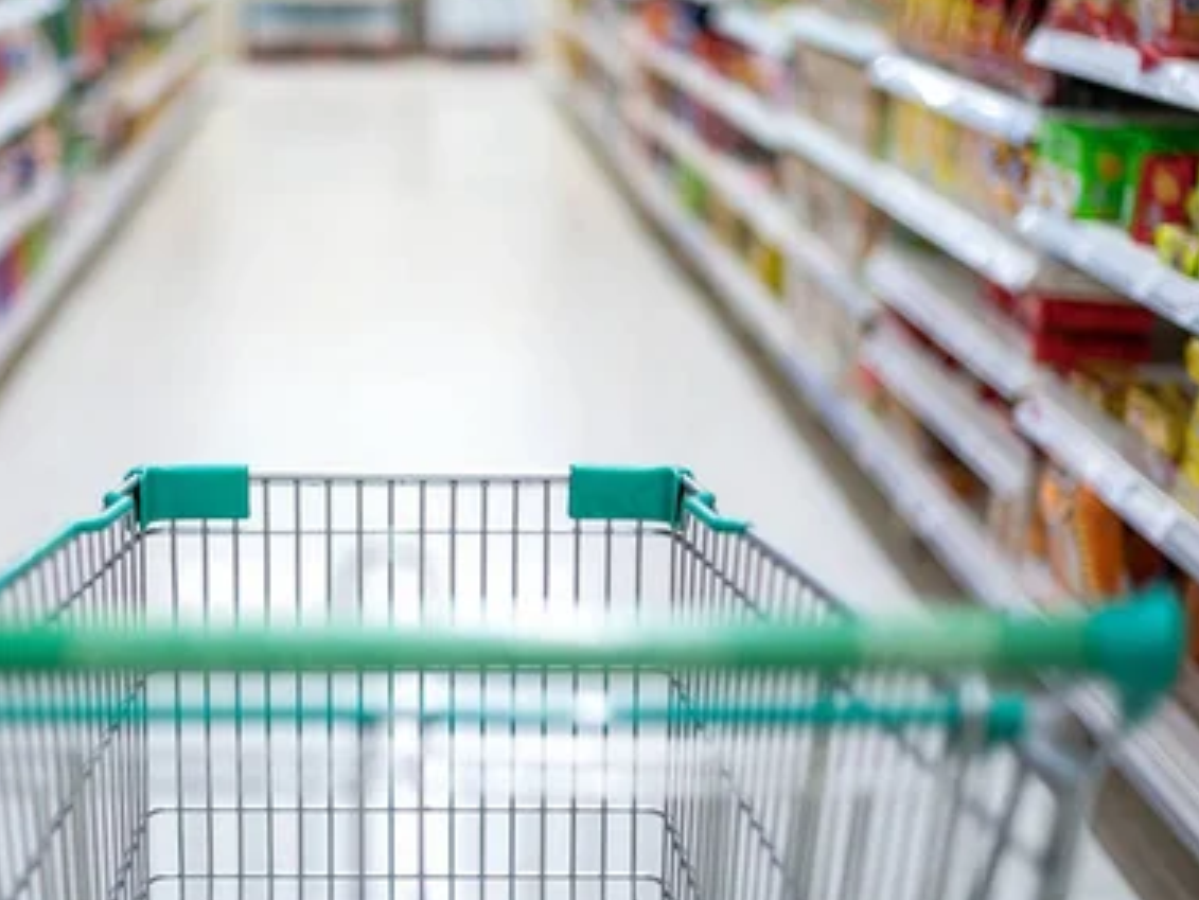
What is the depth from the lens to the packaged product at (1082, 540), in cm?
342.4
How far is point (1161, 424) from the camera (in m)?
3.23
